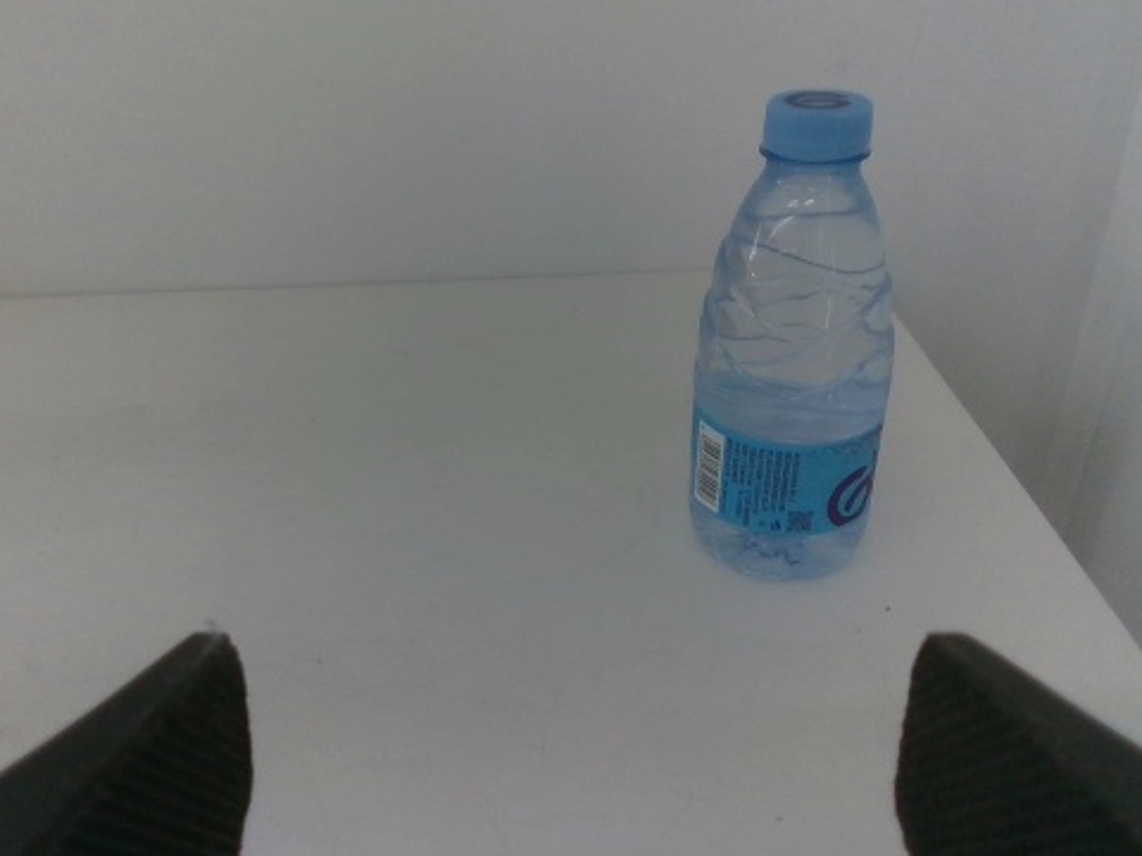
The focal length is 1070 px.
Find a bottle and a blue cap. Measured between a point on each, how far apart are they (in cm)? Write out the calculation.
Bottle: pixel (795, 322), depth ≈ 34.1 cm
Blue cap: pixel (817, 129), depth ≈ 31.1 cm
Difference in the image plane ≈ 5.2 cm
Depth difference = 34.1 - 31.1 = 3.0 cm
Distance = sqrt(difference in the image plane^2 + depth difference^2) = sqrt(5.2^2 + 3.0^2) = 6.0 cm
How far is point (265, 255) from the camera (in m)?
0.622
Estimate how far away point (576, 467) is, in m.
0.468
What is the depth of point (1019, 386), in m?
0.687
